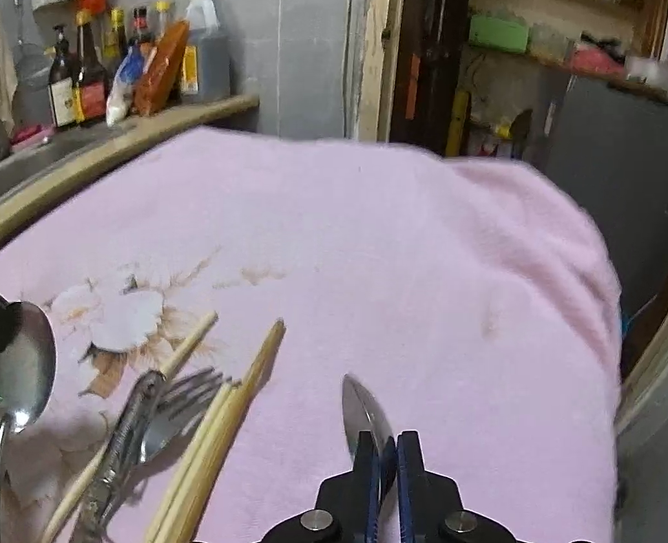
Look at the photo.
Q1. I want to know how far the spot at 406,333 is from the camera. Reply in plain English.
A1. I'd estimate 18.9 centimeters.

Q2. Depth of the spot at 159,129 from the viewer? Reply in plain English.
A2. Looks like 56.9 centimeters.

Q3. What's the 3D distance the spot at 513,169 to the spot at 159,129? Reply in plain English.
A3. Estimated: 52.5 centimeters.

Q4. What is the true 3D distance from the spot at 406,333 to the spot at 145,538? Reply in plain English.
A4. Just about 14.7 centimeters.

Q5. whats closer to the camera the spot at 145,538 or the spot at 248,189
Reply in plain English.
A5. The spot at 145,538, it seems.

